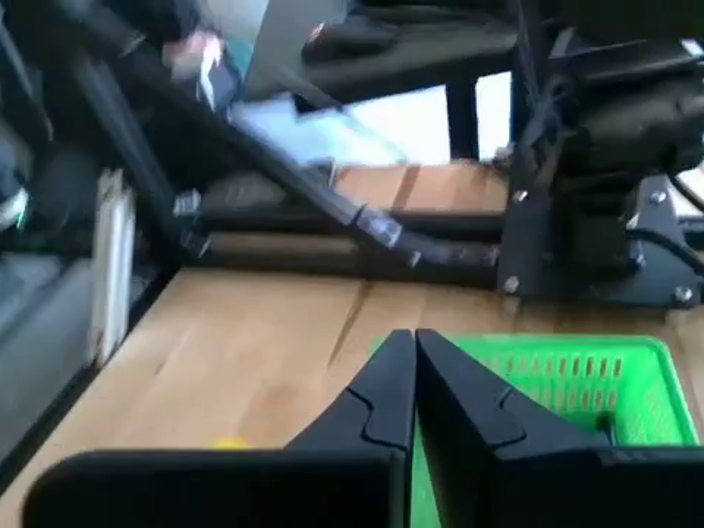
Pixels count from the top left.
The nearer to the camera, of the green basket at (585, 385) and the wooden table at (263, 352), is the green basket.
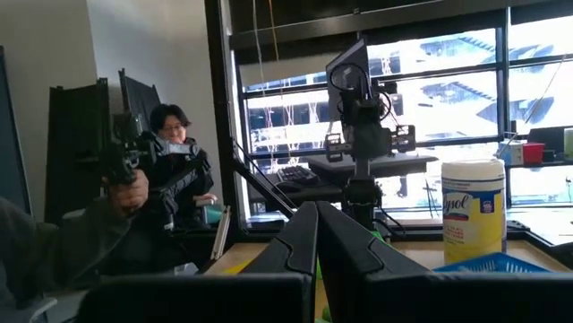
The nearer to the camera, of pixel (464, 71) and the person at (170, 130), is the person at (170, 130).
